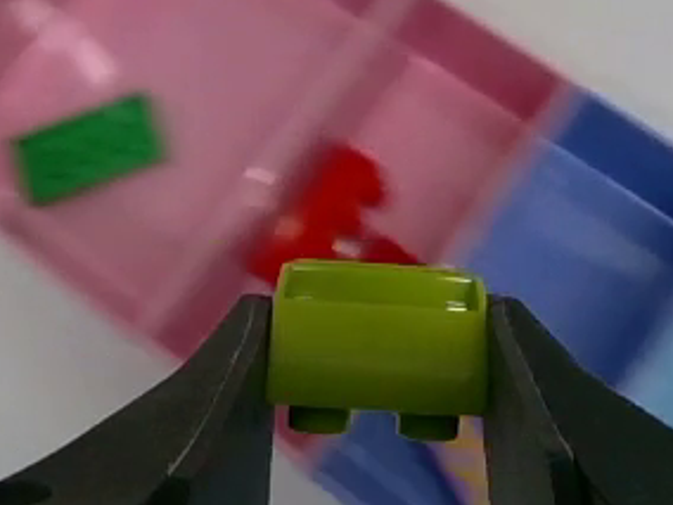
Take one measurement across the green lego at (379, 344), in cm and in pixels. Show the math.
Physical span ≈ 2.0 cm
Edges: (375, 408), (385, 266)
Span in pixels = √((385 - 375)² + (408 - 266)²) = 142 px
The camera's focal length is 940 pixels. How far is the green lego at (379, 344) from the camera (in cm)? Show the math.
Distance = focal length · physical span / span in pixels = 940 · 2.0 / 142 = 13.2 cm
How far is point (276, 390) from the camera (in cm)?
13.0
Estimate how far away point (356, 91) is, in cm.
36.6
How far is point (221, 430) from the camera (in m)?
0.091
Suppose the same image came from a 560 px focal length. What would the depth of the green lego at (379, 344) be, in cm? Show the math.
Distance = focal length · physical span / span in pixels = 560 · 2.0 / 142 = 7.9 cm
